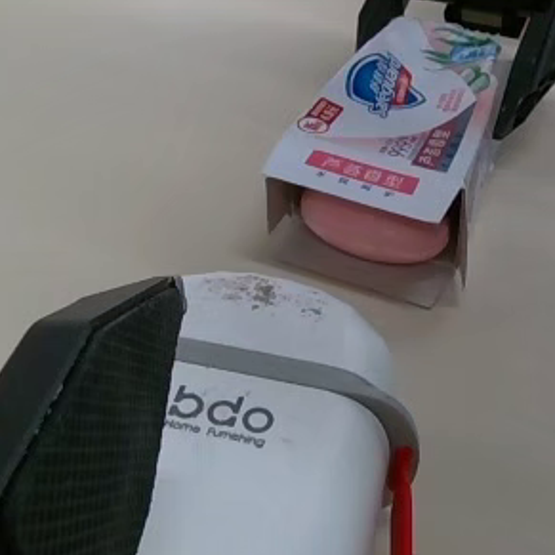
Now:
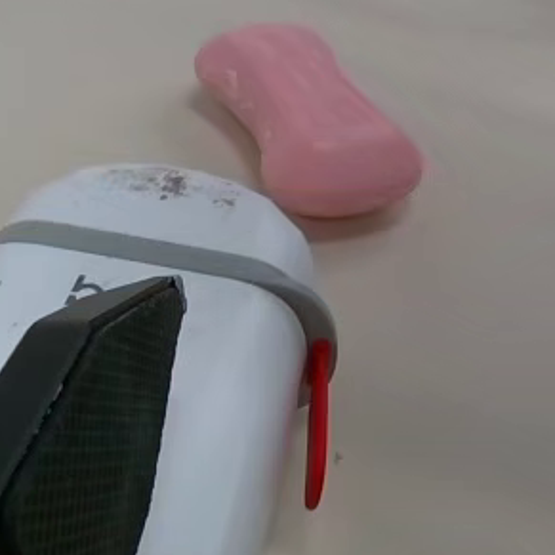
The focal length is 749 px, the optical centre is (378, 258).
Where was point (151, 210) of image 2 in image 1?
[244, 320]
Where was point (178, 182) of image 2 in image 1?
[268, 291]
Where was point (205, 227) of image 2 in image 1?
[293, 337]
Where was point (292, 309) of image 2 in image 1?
[377, 418]
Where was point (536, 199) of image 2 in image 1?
out of view
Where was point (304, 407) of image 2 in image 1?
[386, 512]
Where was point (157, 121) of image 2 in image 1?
[238, 220]
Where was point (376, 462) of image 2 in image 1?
out of view
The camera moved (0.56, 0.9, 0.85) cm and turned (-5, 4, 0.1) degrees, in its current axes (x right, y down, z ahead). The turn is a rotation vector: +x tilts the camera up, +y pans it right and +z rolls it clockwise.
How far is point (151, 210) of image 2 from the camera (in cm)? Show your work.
Same point in image 1: (244, 320)
Lens distortion: small
With the camera's turn undone = (244, 320) rotated by (5, -4, -0.1) degrees = (190, 255)
Disparity in y = 255 − 210 = 45 px
Pixels from centre = 255 − 258 = -3 px
Depth = (focal length × move down − pixels from centre × move ahead) / disparity = (749 × 0.9 − (-3) × 0.85) / 45 = (674.1 − (-2.55)) / 45 = 676.65 / 45 = 15.0 cm
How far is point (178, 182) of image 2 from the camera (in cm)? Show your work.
Same point in image 1: (268, 291)
Lens distortion: small
With the camera's turn undone = (268, 291) rotated by (5, -4, -0.1) degrees = (214, 226)
Disparity in y = 226 − 182 = 44 px
Pixels from centre = 226 − 258 = -32 px
Depth = (focal length × move down − pixels from centre × move ahead) / disparity = (749 × 0.9 − (-32) × 0.85) / 44 = (674.1 − (-27.2)) / 44 = 701.3 / 44 = 15.9 cm
